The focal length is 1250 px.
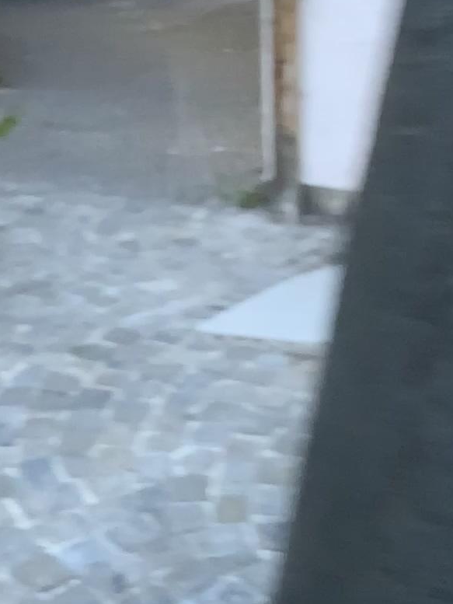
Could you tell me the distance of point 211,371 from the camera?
9.86 feet

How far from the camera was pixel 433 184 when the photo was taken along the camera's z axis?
69 cm

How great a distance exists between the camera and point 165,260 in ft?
12.5

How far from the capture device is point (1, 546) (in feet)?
7.62

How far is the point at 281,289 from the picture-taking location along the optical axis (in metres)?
3.47

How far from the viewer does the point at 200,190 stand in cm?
466

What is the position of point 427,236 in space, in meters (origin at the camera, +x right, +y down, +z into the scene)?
(0.11, -0.04, 0.69)

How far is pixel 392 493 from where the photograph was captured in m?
0.68

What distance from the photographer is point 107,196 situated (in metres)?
4.63

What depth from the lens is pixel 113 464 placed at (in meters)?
2.60

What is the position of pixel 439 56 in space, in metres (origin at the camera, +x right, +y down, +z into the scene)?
(0.12, -0.13, 0.68)
